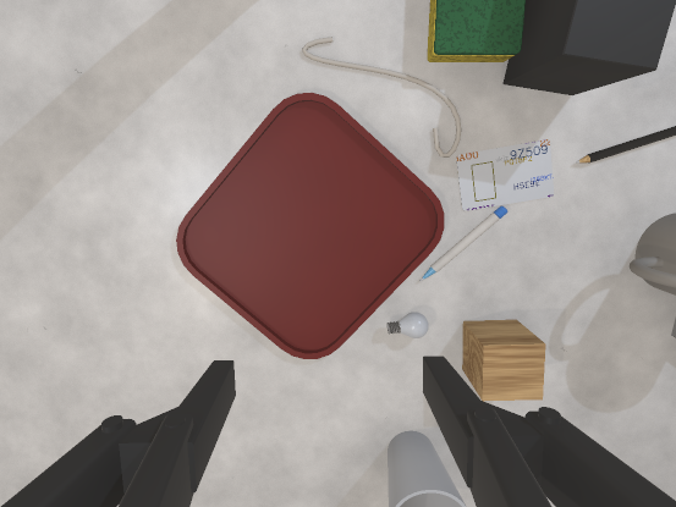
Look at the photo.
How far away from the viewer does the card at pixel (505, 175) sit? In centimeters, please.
35.7 cm
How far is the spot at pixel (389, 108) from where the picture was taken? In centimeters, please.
34.2 cm
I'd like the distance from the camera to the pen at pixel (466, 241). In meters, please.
0.363 m
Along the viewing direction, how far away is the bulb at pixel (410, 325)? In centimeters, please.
36.7 cm
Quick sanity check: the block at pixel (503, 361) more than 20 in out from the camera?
no
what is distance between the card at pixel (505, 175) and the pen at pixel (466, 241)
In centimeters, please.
7.2 cm
